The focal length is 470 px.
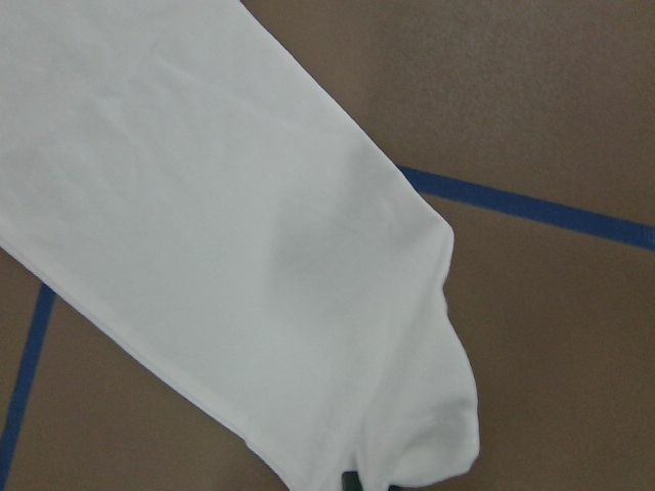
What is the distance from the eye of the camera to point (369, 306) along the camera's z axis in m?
0.223

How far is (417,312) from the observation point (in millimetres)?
218

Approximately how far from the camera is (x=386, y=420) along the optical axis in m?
0.213

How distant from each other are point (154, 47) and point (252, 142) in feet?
0.245

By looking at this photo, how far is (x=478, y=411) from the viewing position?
218mm

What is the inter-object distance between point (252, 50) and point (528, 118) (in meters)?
0.138

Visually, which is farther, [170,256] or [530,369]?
[170,256]

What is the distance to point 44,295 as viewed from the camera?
0.823 feet

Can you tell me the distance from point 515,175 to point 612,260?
2.24 inches

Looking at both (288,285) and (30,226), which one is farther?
(30,226)

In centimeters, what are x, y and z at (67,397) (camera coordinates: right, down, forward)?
(-13.7, 8.0, 24.7)

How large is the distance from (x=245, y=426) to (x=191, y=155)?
0.448ft

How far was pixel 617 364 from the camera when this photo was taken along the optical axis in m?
0.210

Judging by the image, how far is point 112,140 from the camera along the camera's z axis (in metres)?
0.247

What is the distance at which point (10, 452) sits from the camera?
0.251m

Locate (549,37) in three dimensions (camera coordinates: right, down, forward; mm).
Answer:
(102, -96, 218)

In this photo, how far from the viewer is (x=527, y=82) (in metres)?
0.219

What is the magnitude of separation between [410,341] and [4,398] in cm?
21.8

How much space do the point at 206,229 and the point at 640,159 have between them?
0.671 ft

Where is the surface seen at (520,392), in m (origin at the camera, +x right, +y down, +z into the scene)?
(0.087, 0.068, 0.215)

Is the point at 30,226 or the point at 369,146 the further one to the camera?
the point at 30,226
